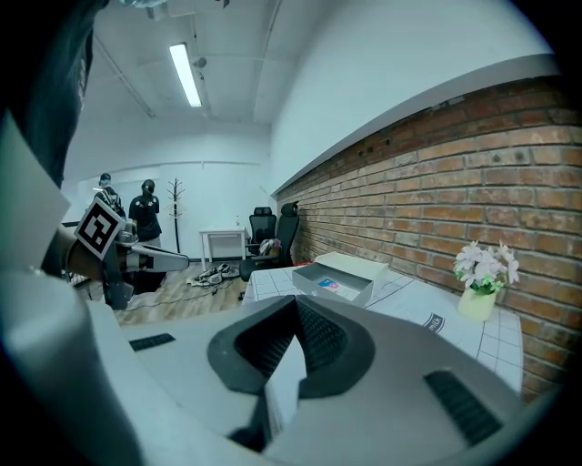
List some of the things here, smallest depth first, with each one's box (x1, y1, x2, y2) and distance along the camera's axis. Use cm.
- gray open box: [292, 263, 374, 306], 40.6 cm
- black office chair: [240, 201, 299, 281], 150.2 cm
- white side table: [199, 228, 246, 271], 221.7 cm
- black coat rack: [167, 178, 185, 253], 226.4 cm
- black office chair: [247, 207, 276, 256], 261.0 cm

